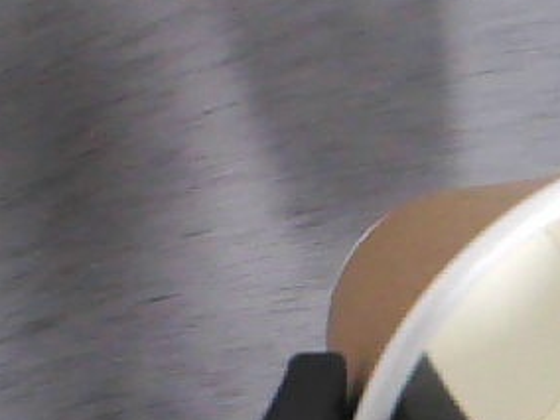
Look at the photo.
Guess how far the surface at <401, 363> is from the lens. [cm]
The surface at <401, 363> sits about 9.7 cm away.
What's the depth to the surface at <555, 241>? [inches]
About 7.7 in from the camera.
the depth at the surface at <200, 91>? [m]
Close to 0.294 m.
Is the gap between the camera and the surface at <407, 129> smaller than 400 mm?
yes
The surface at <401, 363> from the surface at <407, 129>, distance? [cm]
~20.6 cm
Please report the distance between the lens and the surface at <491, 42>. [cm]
30.2 cm.
